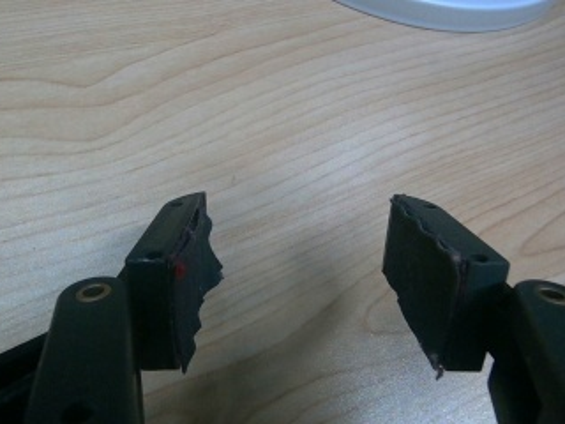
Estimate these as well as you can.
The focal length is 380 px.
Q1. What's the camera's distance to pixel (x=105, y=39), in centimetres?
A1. 15.1 centimetres

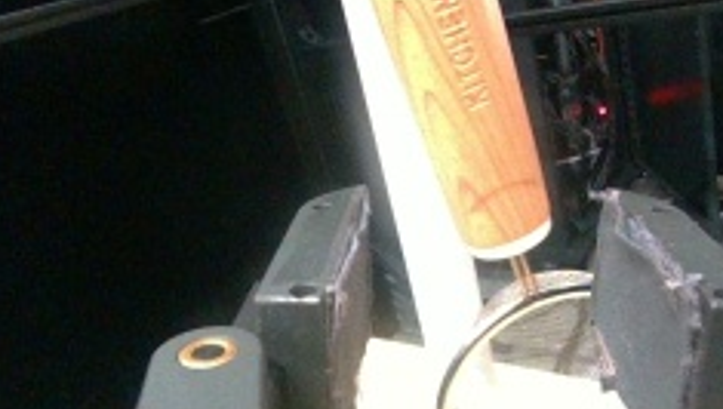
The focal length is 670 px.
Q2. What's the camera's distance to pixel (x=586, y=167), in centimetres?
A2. 200.1 centimetres

